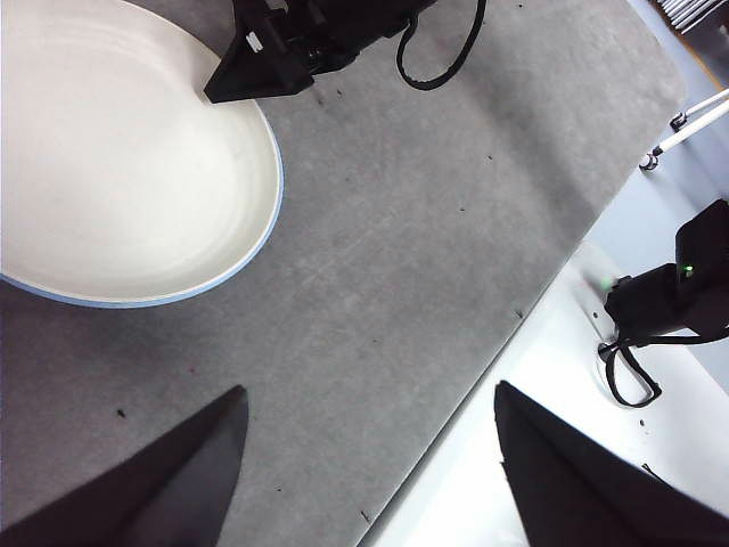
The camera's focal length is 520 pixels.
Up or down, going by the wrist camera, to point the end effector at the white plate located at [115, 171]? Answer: up
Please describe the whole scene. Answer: The camera looks down at a grey surface with a round-edged dish at the left, and a black robotic part reaches over the rim of the dish. Another black device with a looped cable is at the right, over a white area. Two dark gripper fingers show at the bottom of the view.
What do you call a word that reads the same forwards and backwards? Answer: A palindrome.
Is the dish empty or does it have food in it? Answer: The part in view is empty.
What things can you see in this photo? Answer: There is a pale dish, a grey surface, black mechanical parts with cables, and dark gripper fingers at the bottom edge.
